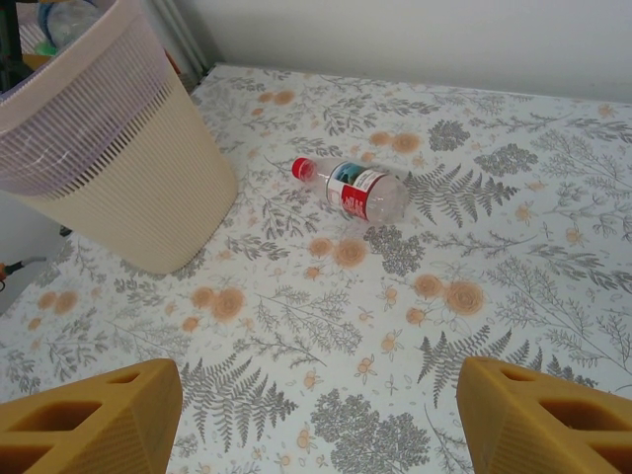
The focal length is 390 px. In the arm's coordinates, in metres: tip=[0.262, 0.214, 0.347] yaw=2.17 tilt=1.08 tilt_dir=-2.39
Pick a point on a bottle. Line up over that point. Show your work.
Bottle: pixel (371, 195)
Spot straight below the gripper: (419, 469)
Gap right in the picture ≈ -0.009 m
Gap up in the picture ≈ 0.274 m
Picture right, in the arm's axes = (cos(yaw), sin(yaw)) = (cos(2.17), sin(2.17)) = (-0.564, 0.826)
Picture up, in the arm's axes = (-sin(yaw), cos(yaw)) = (-0.826, -0.564)
Move = gap right × picture right + gap up × picture up = -0.009 × (-0.564, 0.826) + 0.274 × (-0.826, -0.564) = (-0.221, -0.162) m
New position = tip + move = (0.262, 0.214) + (-0.221, -0.162) = (0.041, 0.052) m
Distance to move = √((-0.221)² + (-0.162)²) = 0.274 m
Lined up before moving (within 0.02 m)? 0.274 ≥ 0.02, so no
